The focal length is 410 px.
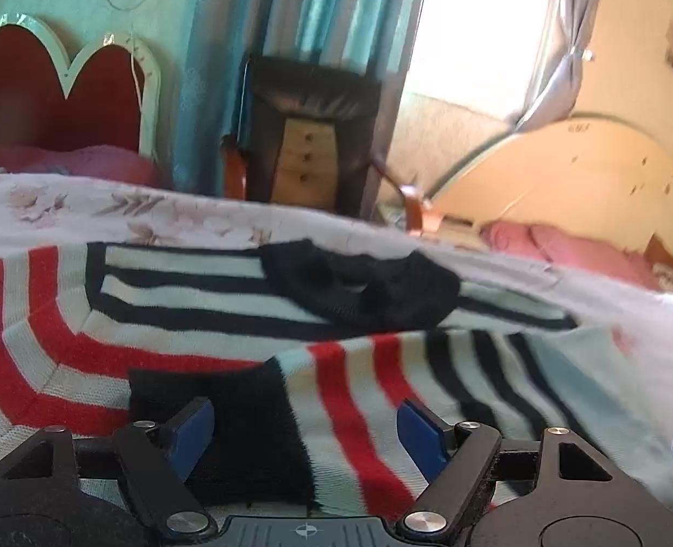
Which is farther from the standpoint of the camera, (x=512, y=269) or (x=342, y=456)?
(x=512, y=269)

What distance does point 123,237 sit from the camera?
0.290 metres

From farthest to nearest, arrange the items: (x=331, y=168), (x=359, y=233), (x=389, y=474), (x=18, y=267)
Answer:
(x=331, y=168)
(x=359, y=233)
(x=18, y=267)
(x=389, y=474)

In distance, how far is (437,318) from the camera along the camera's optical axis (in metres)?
0.286

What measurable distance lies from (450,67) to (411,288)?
4.881 feet

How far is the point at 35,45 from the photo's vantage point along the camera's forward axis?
1160 millimetres

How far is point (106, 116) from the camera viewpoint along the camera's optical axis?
137.6 cm

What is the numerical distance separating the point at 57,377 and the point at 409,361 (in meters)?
0.194

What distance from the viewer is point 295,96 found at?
1.225m

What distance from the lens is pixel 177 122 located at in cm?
137.2

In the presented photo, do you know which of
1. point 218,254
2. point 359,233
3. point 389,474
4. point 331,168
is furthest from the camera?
point 331,168

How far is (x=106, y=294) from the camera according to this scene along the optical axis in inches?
8.84

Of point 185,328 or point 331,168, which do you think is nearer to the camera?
point 185,328

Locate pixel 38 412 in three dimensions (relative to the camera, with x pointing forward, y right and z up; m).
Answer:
(0.143, -0.136, -0.062)

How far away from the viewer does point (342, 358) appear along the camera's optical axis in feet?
0.697

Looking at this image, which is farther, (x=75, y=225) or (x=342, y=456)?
(x=75, y=225)

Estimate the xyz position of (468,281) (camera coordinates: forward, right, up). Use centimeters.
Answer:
(34.2, 11.5, -0.6)

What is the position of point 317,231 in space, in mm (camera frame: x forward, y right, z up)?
(356, -17, 37)

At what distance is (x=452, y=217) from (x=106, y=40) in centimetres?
161.9

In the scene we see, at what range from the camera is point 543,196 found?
5.505ft

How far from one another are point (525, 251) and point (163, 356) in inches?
63.53

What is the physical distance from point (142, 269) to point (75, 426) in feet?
0.435

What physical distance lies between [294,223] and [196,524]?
31.3 cm
